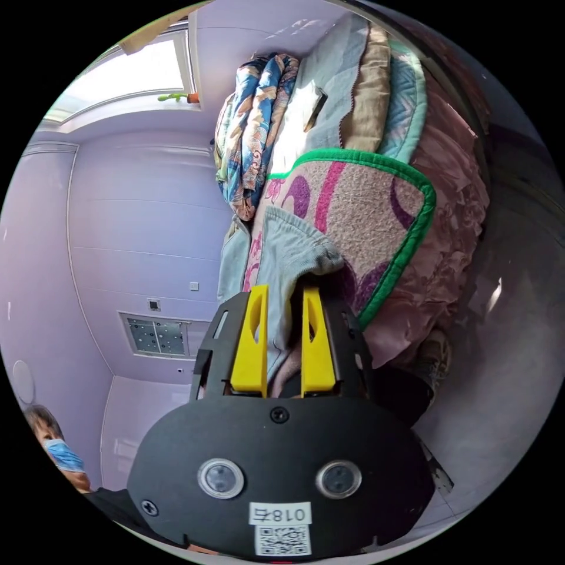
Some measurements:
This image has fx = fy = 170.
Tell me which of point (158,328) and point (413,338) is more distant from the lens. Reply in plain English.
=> I'd go with point (158,328).
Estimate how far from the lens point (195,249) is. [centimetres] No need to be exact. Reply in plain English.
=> It's about 152 centimeters away.
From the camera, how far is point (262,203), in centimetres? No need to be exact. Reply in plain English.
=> I'd estimate 44 centimeters.
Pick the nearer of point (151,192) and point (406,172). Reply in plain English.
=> Point (406,172) is in front.
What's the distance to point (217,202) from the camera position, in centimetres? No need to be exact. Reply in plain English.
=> The depth is 138 centimeters.
